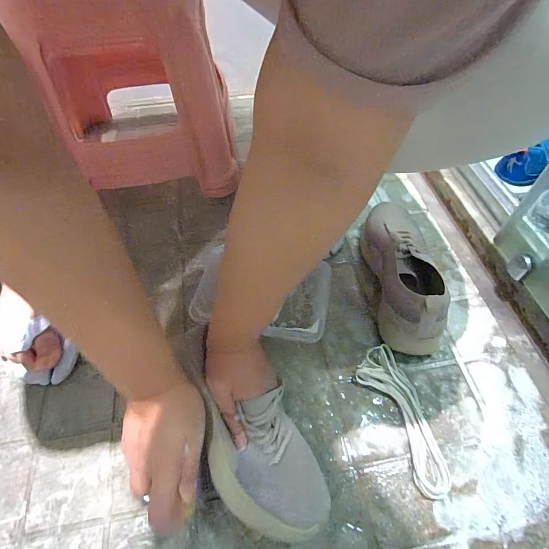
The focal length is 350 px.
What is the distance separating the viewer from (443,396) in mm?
459

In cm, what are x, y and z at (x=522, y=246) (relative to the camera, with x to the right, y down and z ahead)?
(36.4, -4.0, 51.7)

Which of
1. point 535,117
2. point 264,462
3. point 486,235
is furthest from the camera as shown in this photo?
point 486,235

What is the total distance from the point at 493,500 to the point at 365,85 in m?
0.447

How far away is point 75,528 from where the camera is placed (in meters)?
0.381

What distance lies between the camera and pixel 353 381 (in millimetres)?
466

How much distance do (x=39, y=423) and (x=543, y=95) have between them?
607mm

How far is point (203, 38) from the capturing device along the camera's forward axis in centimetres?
51.0

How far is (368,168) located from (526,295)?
423mm

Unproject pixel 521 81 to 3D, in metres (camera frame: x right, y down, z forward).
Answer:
(0.184, -0.143, 0.262)

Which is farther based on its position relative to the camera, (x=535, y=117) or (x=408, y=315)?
(x=408, y=315)

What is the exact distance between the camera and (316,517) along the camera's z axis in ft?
1.046

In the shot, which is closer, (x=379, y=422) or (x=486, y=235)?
(x=379, y=422)

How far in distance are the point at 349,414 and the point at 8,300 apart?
479 mm

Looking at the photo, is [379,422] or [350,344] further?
[350,344]

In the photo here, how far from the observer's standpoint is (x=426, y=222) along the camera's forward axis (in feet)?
2.041

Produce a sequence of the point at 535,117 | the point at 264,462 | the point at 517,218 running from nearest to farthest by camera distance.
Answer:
the point at 535,117 → the point at 264,462 → the point at 517,218

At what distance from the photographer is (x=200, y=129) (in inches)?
23.15

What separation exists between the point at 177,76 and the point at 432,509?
640mm

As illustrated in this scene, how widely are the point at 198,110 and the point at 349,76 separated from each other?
1.348 feet

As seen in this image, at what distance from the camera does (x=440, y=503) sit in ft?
1.275

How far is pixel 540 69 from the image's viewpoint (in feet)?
0.817

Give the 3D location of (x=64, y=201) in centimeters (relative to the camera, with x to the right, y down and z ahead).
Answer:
(-15.8, -5.5, 26.6)
